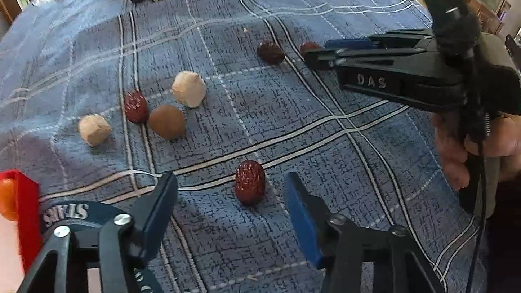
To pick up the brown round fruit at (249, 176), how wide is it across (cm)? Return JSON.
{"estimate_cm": 1.8}

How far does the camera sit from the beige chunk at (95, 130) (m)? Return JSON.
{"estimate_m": 0.141}

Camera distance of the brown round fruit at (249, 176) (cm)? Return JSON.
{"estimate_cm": 12.8}

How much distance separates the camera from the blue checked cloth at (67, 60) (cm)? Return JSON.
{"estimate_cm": 20.5}

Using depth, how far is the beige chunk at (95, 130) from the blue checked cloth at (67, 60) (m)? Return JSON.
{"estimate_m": 0.139}

